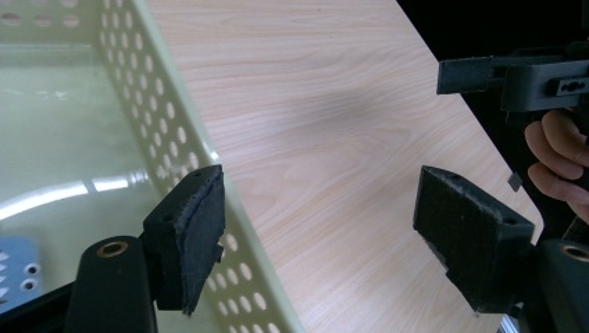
The distance from the camera to the spot at pixel [410, 71] is 472mm.
The spot at pixel [310, 300] appears at a camera distance of 228mm.
Comparing the spot at pixel [393, 239] and the spot at pixel [216, 126], the more distant object is the spot at pixel [393, 239].
In camera coordinates, the spot at pixel [420, 79] has a depth of 479mm.
